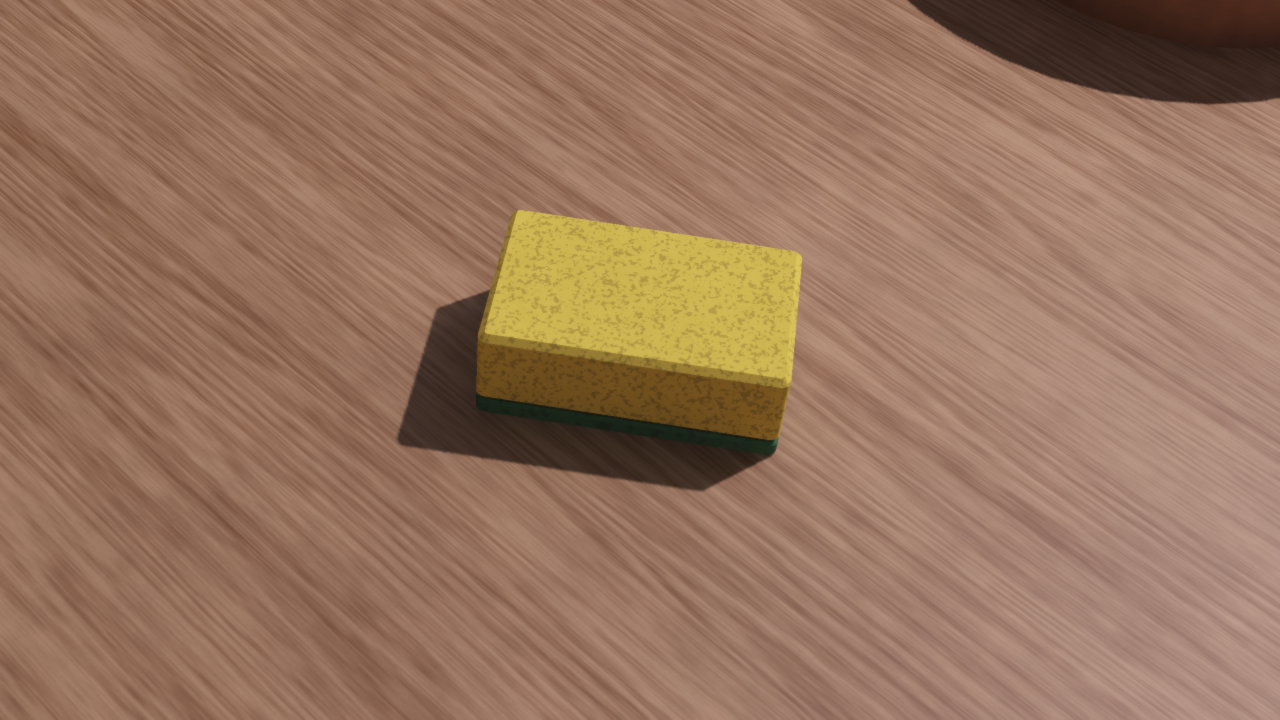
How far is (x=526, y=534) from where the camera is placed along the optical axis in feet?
1.673

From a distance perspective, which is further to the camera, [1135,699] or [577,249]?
[577,249]

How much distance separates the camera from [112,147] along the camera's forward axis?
2.019ft

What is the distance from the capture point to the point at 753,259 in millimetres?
553

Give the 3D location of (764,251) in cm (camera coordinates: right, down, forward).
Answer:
(4.0, -3.5, 55.6)

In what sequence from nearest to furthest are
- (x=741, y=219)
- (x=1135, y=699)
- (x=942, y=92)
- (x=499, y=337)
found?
(x=1135, y=699) < (x=499, y=337) < (x=741, y=219) < (x=942, y=92)

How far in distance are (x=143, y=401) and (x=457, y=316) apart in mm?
104

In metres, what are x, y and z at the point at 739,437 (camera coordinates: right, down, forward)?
(0.031, 0.024, 0.536)

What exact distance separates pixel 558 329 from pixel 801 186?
0.490ft

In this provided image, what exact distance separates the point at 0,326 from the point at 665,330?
0.213 meters

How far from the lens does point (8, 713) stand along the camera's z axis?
453 mm

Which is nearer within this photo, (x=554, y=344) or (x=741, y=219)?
(x=554, y=344)

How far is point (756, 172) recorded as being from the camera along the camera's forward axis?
0.638 metres

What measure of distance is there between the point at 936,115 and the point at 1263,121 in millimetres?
134

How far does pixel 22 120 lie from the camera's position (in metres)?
0.621

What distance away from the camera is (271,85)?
64.8 cm

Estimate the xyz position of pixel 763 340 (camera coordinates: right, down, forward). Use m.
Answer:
(0.038, -0.006, 0.528)

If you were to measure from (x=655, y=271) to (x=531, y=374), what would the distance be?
0.053 metres

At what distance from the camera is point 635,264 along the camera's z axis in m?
0.547

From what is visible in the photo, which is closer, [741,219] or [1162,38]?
[741,219]

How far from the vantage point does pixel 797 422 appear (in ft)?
1.808

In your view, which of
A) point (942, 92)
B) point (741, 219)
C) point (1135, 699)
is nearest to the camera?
point (1135, 699)

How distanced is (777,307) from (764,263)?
2.0 centimetres
